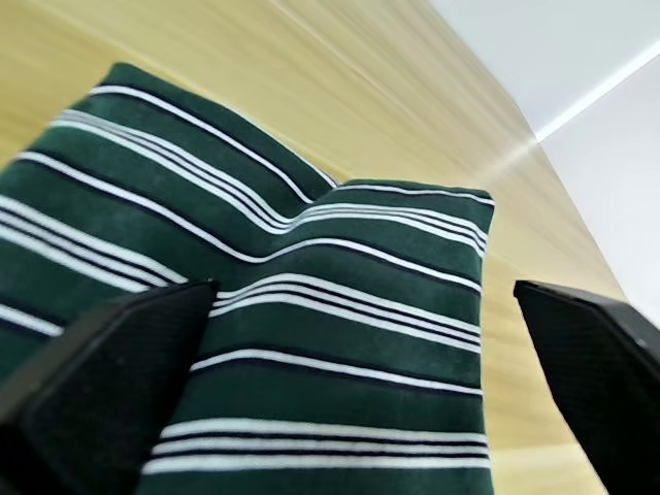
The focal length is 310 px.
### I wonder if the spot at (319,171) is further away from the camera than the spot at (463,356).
yes

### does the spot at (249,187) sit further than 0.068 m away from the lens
yes

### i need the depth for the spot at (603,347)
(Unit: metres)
roughly 0.060 m

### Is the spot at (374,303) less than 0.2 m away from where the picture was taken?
yes

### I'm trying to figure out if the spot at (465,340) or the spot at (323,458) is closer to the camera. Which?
the spot at (323,458)

